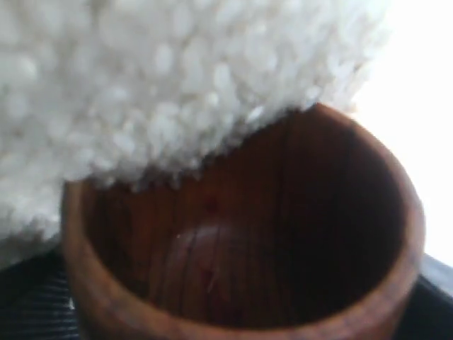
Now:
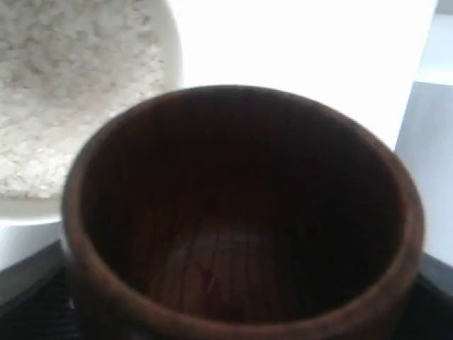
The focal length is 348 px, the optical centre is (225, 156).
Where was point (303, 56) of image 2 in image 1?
out of view
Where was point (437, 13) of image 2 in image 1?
out of view
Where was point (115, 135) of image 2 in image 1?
moved
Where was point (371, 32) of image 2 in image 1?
out of view
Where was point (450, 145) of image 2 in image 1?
out of view
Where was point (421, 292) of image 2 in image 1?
on the gripper
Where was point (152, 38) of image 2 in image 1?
out of view
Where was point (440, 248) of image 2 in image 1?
out of view
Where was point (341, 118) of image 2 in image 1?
moved
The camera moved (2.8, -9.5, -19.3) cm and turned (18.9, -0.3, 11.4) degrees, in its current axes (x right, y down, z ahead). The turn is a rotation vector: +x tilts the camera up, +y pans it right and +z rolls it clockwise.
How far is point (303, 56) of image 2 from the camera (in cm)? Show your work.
Same point in image 1: out of view, so can't triangulate
Estimated depth ≈ 31.1 cm
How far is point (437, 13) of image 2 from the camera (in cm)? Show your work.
Same point in image 1: out of view, so can't triangulate
Estimated depth ≈ 43.6 cm
